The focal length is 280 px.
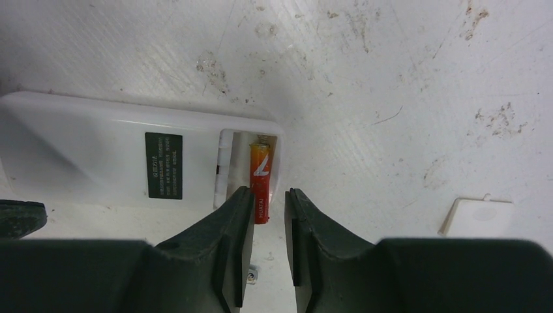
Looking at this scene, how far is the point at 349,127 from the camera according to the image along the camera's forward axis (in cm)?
16.2

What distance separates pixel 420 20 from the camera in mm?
140

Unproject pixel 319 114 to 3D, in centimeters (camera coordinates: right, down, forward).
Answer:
(2.5, -2.3, 15.6)

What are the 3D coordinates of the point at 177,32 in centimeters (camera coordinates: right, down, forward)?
(-4.5, -5.7, 13.0)

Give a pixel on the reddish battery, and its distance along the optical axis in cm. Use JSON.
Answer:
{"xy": [260, 179], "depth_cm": 14.9}

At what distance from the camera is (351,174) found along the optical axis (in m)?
0.176

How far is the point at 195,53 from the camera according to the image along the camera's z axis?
13.5 centimetres

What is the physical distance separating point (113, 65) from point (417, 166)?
0.181 metres

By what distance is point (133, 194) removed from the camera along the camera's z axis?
144mm

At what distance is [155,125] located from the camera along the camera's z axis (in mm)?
131

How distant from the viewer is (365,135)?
165 millimetres

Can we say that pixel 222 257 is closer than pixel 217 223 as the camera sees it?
Yes

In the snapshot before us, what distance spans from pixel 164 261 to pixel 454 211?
21.1 cm

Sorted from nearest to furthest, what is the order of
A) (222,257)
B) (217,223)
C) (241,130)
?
(222,257)
(217,223)
(241,130)

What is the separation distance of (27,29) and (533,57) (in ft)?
0.834

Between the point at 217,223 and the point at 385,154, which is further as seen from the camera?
the point at 385,154

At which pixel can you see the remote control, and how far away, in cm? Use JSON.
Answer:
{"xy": [98, 163], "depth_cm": 13.5}

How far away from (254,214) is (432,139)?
0.382 ft

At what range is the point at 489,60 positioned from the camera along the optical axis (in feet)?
0.503

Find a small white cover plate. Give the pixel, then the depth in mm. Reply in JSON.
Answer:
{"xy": [478, 218], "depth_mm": 201}
